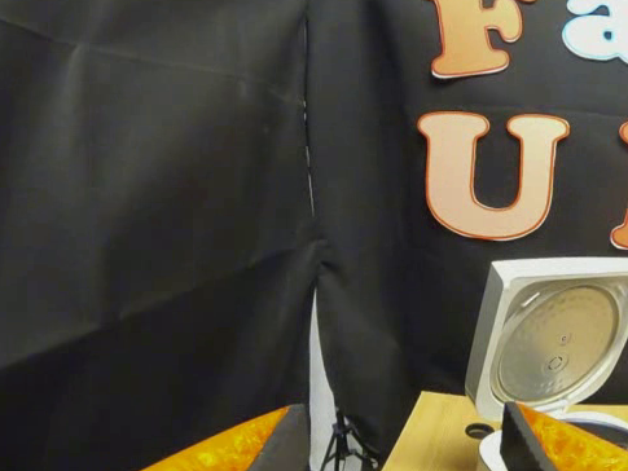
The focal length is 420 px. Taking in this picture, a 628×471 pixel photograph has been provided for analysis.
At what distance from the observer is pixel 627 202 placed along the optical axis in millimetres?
658

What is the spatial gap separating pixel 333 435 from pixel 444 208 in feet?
2.91

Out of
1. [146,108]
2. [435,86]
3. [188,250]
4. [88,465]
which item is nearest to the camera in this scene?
[88,465]

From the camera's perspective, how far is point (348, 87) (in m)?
0.96

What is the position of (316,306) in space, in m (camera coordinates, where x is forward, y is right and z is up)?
(1.082, 0.003, -0.211)

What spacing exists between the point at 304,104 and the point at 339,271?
492 millimetres

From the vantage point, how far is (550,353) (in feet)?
1.44

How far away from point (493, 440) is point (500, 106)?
2.429ft

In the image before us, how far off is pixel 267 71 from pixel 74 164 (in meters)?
0.53

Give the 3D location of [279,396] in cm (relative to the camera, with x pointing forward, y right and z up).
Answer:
(87.8, -9.4, -41.2)

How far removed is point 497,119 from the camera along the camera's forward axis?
31.27 inches

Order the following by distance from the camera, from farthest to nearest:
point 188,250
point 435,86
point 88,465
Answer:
point 435,86 > point 188,250 > point 88,465

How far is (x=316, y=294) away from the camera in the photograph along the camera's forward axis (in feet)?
3.51

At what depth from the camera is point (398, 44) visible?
880mm

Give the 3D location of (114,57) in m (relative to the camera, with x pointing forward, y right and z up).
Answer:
(0.481, -0.292, 0.274)

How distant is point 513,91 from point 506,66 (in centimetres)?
6.9

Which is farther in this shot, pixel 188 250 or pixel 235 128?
pixel 235 128

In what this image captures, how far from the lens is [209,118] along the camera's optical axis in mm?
679

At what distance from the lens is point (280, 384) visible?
0.89 metres

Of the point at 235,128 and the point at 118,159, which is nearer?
the point at 118,159

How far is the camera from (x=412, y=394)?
3.563 ft

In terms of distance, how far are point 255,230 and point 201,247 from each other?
0.17 m

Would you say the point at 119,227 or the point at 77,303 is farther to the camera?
the point at 119,227
